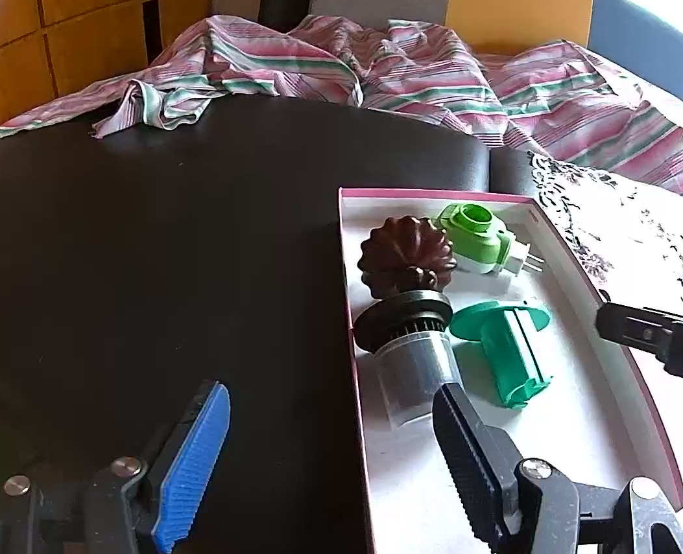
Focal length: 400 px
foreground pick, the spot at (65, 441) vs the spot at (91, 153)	spot at (65, 441)
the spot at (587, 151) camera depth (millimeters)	623
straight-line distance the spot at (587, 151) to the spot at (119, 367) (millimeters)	786
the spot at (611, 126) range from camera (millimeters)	593
